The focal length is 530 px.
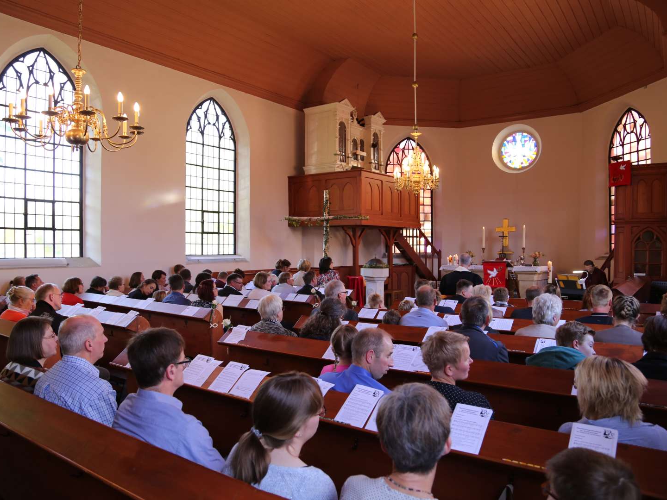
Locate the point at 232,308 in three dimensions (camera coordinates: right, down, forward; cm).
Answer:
(-128, 73, 660)

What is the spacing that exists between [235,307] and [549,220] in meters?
10.6

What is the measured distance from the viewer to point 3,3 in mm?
7976

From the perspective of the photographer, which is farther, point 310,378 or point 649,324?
point 649,324

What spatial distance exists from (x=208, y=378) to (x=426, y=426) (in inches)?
74.8

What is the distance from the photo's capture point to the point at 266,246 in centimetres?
1252

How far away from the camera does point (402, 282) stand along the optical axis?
1460 cm

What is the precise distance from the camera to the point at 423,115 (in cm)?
1533

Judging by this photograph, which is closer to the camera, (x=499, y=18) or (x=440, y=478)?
(x=440, y=478)

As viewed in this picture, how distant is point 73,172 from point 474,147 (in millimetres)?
10723

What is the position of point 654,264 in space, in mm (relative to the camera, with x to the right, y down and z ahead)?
(6281, 285, 10364)

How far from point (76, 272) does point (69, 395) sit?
705cm

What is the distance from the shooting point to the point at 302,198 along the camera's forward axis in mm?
12983

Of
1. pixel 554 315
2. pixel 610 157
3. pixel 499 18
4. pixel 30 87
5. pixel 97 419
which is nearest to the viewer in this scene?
pixel 97 419

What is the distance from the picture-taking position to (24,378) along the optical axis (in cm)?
294

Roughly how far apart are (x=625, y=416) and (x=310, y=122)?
11.8 metres

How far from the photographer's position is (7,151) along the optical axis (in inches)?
331

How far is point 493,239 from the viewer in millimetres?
14996

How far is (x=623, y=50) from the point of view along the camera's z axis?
11607 millimetres

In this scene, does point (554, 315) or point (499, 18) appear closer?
point (554, 315)

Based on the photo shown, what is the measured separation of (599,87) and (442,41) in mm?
4177

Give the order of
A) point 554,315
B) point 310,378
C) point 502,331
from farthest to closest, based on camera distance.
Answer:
point 502,331
point 554,315
point 310,378

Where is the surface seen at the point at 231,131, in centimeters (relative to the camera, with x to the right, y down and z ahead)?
(-236, -274, 1212)
